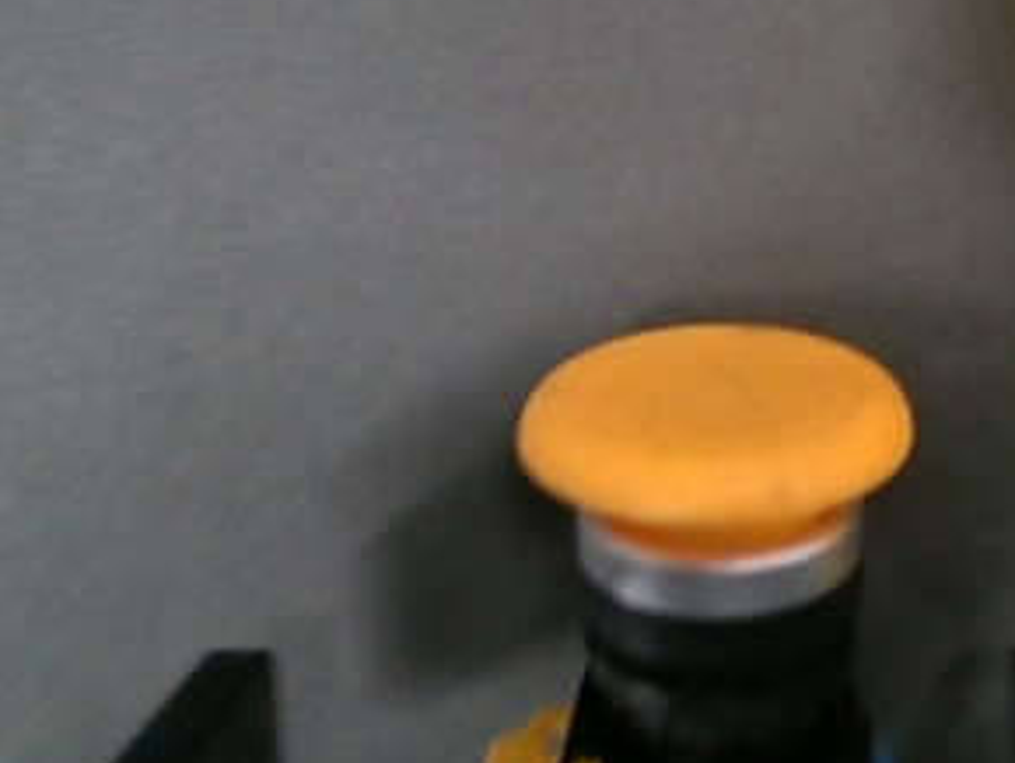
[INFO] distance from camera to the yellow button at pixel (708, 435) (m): 0.13
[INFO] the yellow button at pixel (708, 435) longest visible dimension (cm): 4
